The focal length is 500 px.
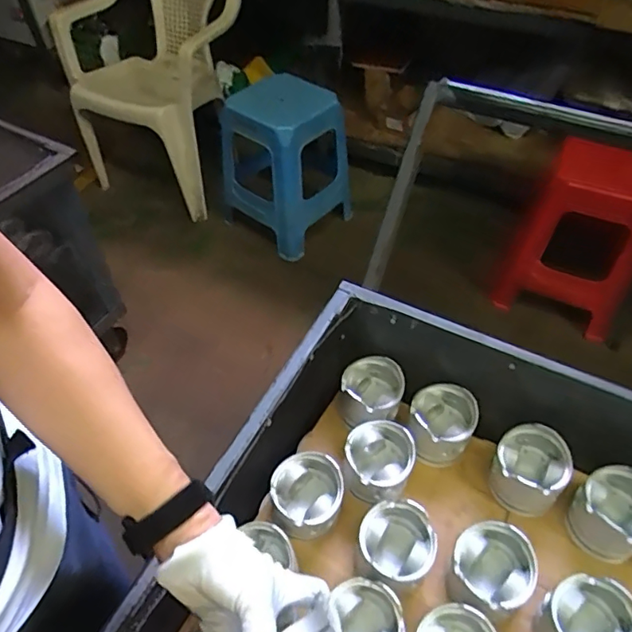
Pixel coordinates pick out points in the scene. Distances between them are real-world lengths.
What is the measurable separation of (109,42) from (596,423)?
85.70 inches

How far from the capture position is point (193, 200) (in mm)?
1775

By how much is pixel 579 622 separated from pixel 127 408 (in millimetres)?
586

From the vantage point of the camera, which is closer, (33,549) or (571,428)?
(33,549)

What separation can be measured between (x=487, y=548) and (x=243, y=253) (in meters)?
1.32

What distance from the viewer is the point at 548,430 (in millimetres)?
688

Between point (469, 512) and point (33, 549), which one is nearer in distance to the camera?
point (33, 549)

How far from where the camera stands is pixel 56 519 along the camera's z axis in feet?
1.36

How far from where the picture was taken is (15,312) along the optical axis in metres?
0.33

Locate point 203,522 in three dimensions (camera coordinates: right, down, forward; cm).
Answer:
(-8.3, 15.3, 37.3)

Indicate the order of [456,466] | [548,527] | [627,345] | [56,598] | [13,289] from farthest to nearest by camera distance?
[627,345]
[456,466]
[548,527]
[56,598]
[13,289]

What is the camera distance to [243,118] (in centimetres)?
147.5

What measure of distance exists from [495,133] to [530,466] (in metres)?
1.39

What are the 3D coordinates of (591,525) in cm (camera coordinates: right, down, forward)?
(35.9, 27.3, 65.6)

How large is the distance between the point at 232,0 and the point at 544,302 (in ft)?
4.39

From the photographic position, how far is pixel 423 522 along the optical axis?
626mm

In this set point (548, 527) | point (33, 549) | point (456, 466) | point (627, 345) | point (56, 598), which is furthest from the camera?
point (627, 345)

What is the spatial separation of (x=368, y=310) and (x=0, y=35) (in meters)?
2.48

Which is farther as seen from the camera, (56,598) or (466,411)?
(466,411)

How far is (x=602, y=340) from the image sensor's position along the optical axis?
1.54 m

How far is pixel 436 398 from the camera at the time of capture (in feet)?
2.46

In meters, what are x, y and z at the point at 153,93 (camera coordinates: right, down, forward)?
(-0.524, -0.716, 1.623)

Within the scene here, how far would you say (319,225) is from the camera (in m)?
1.86
